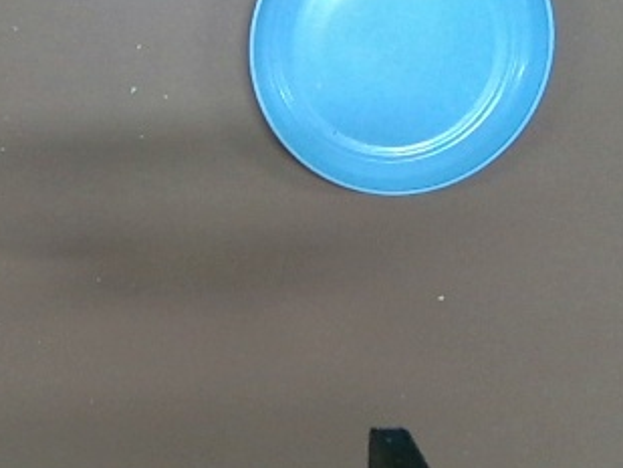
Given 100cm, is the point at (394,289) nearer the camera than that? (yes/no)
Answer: yes
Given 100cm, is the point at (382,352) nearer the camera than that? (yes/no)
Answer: yes
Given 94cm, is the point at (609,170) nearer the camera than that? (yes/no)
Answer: yes
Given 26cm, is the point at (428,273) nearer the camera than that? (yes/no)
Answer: no
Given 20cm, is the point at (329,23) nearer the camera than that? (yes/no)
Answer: no
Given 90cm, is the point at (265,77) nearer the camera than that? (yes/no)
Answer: yes
